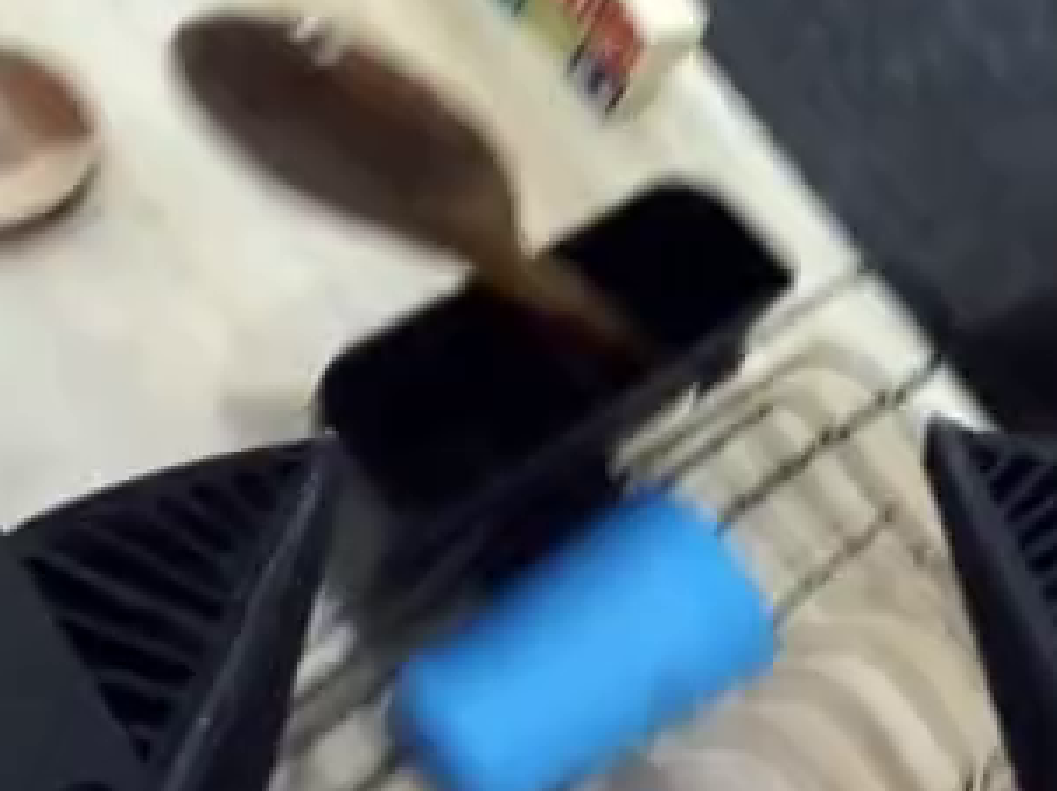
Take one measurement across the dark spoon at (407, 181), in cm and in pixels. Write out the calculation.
True size ≈ 3.2 cm
Endpoints: (383, 229), (447, 104)
Size in pixels = √((447 - 383)² + (229 - 104)²) = 140 px
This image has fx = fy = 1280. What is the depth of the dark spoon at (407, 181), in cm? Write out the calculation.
Depth = focal length × true size / size in pixels = 1280 × 3.2 / 140 = 29.3 cm
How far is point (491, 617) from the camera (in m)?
0.370
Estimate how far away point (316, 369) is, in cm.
46.2
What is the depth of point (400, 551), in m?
0.334
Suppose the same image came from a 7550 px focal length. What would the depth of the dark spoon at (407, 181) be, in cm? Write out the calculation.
Depth = focal length × true size / size in pixels = 7550 × 3.2 / 140 = 172.6 cm
